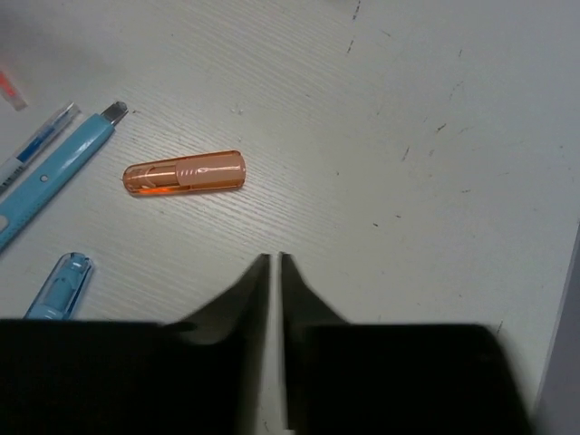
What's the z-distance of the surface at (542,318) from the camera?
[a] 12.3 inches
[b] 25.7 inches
[a]
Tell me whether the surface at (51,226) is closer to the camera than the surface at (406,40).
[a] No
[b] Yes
[b]
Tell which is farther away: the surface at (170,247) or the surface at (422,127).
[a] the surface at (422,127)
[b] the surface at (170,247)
[a]
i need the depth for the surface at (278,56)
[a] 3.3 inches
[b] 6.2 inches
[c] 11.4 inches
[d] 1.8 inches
[c]
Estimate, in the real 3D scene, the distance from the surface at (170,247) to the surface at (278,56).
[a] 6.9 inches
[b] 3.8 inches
[a]
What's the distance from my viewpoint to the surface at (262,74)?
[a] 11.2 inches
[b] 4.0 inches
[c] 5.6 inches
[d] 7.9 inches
[a]
